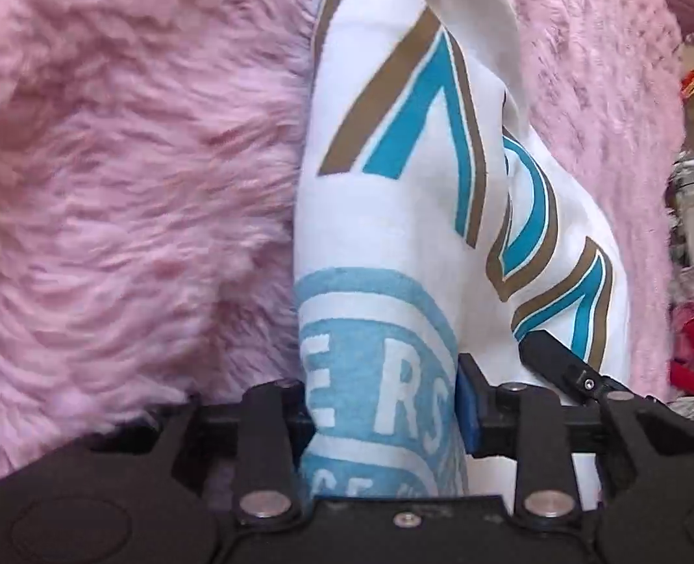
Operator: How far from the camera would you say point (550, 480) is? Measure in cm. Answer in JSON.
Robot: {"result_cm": 6.4}
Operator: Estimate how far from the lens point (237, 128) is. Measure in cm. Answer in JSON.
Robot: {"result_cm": 11.5}
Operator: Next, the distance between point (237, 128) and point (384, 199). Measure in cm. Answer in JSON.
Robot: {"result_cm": 4.2}
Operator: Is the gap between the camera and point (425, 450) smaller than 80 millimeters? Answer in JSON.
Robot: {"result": false}
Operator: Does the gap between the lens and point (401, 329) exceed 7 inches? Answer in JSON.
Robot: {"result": false}
